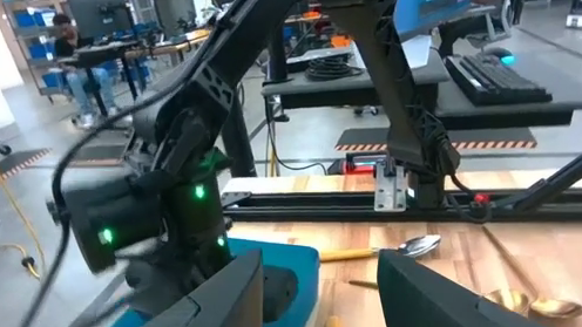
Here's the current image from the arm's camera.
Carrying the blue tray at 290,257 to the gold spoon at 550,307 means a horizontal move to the right in the frame.
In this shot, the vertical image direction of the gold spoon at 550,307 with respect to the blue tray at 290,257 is down.
